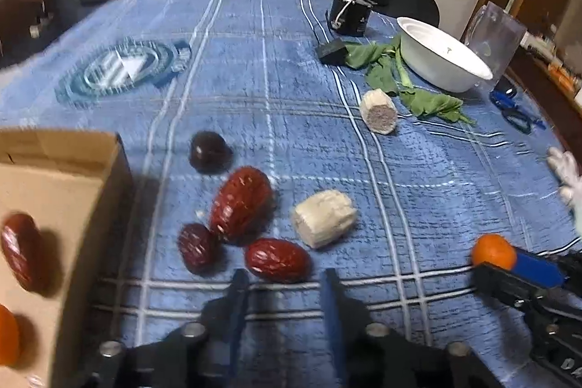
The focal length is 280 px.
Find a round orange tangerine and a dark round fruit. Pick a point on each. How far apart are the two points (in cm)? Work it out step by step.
Round orange tangerine: at (490, 249), depth ≈ 13.4 cm
Dark round fruit: at (210, 152), depth ≈ 16.2 cm
Offset in the image plane ≈ 18.0 cm
Depth offset = 16.2 - 13.4 = 2.8 cm
Total distance = √(offset in the image plane² + depth offset²) = √(18.0² + 2.8²) = 18.2 cm
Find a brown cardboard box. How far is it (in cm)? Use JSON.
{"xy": [67, 179], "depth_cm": 14.7}
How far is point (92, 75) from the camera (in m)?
0.22
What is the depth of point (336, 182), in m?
0.18
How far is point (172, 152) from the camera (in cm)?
17.5
